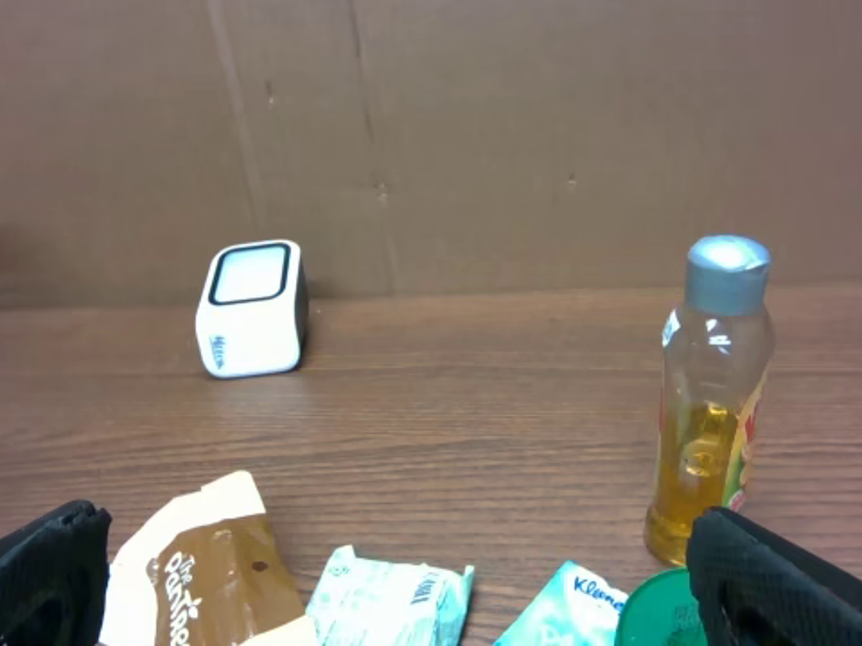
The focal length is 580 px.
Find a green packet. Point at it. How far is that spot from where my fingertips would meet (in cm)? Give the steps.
Where the fingertips would meet: pixel (410, 534), depth ≈ 9.5 cm
Green packet: pixel (383, 602), depth ≈ 27.2 cm
Forward = object depth − fingertip depth = 27.2 − 9.5 = 17.7 cm
Right of the fingertips ≈ -1.3 cm
Down from the fingertips ≈ 9.7 cm
Straight-line distance = √(forward² + right² + down²) = √(17.7² + (-1.3)² + 9.7²) = 20.2 cm
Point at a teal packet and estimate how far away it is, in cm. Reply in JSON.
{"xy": [570, 618], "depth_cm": 24.6}
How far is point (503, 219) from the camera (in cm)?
59.3
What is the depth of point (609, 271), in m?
0.594
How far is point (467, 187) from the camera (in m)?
0.587
